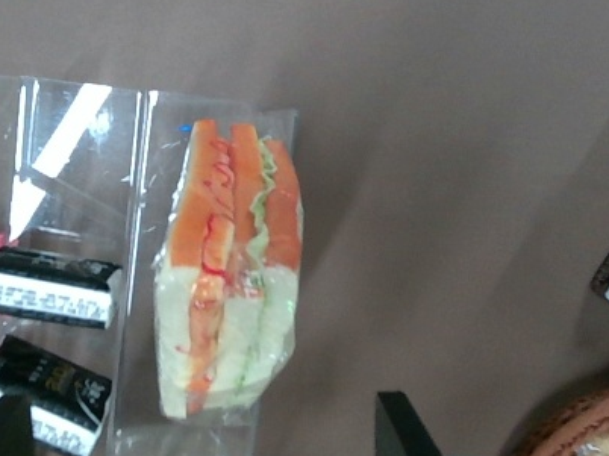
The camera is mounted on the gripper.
1. Estimate the camera's range to the spot at pixel <349, 424>. (Unit: meters) Answer in JSON.
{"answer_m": 0.494}
2. Now determine: the spot at pixel <543, 296> or the spot at pixel <23, 178>, which is farther from the camera? Answer in JSON.
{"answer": "spot at pixel <543, 296>"}
3. Which is farther from the spot the photo was taken from, the spot at pixel <467, 41> or the spot at pixel <235, 315>? Answer in JSON.
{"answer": "spot at pixel <467, 41>"}
4. Please report the distance between the lens and the sandwich seen at <223, 274>. (Unit: meters) Answer in JSON.
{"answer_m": 0.201}
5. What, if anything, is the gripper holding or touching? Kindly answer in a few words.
Nothing visible.
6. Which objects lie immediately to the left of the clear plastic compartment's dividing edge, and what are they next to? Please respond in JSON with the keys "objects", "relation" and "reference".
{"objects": "two black and white wrapped packages", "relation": "next to", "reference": "sandwich"}
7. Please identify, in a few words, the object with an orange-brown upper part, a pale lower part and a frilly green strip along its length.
A wrapped sandwich.
